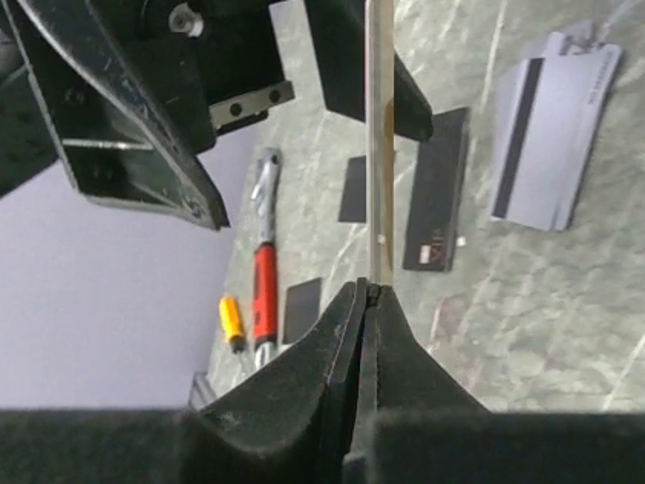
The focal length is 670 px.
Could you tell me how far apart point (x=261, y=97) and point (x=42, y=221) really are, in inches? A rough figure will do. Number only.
23
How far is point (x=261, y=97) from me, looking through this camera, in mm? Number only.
303
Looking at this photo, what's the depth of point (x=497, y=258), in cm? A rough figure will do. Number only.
35
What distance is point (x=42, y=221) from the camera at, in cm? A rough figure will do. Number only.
81
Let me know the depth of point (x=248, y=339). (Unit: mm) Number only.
730
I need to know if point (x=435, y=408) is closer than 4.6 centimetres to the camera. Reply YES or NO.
NO.
